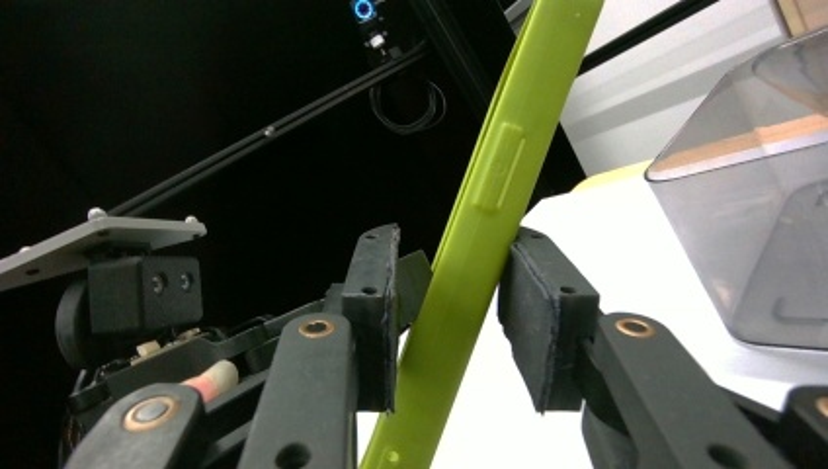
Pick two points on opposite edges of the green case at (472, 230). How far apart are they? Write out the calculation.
Real size ~ 1.4 cm
Edge pixels: (450, 222), (509, 244)
Size in pixels = sqrt((509 - 450)**2 + (244 - 222)**2) = 63 px
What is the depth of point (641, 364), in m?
0.060
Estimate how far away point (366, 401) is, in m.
0.081
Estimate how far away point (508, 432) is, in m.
0.251
